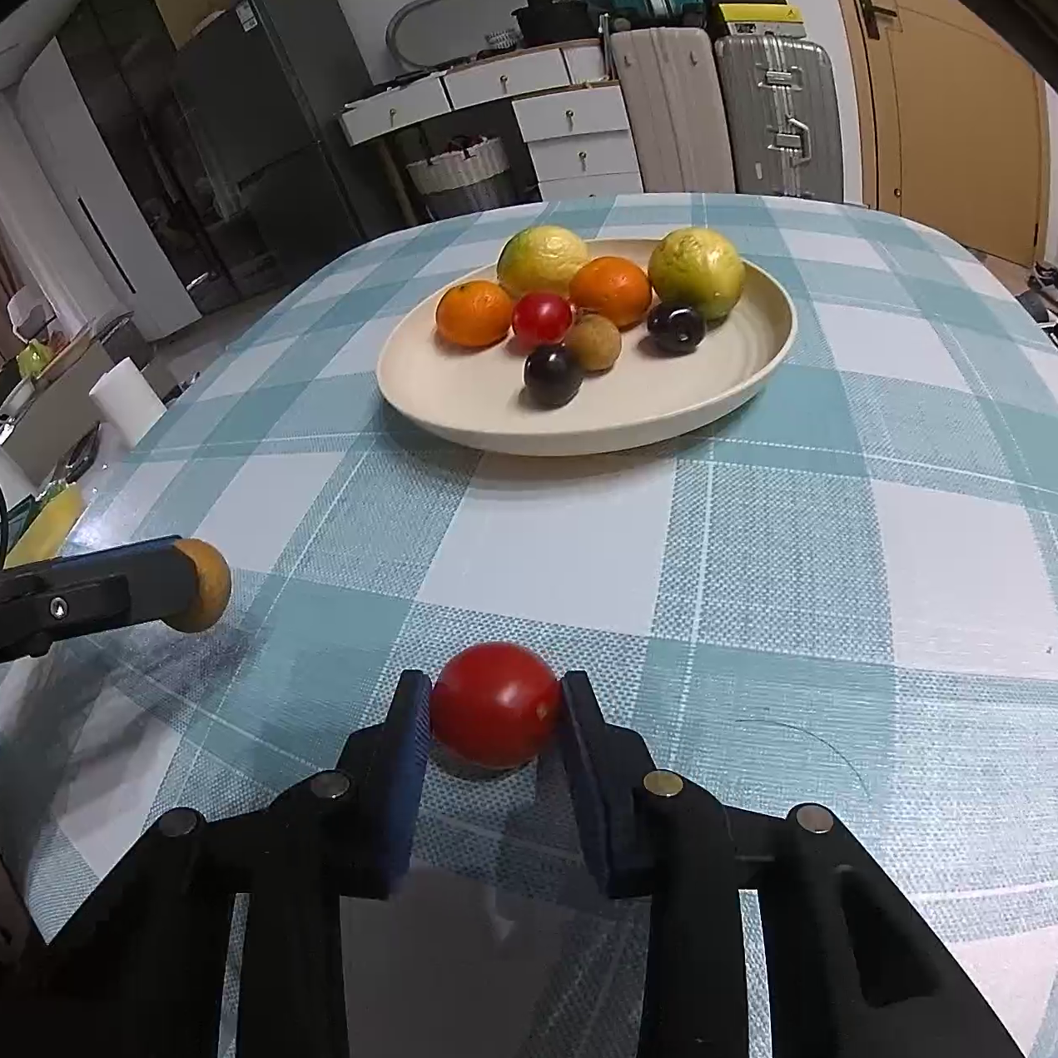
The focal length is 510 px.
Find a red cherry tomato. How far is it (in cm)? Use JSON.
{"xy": [496, 705], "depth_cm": 11.5}
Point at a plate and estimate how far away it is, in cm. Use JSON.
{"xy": [636, 422], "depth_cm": 15.8}
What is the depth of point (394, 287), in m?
0.385
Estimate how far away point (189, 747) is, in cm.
16.0
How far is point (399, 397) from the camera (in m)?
0.220
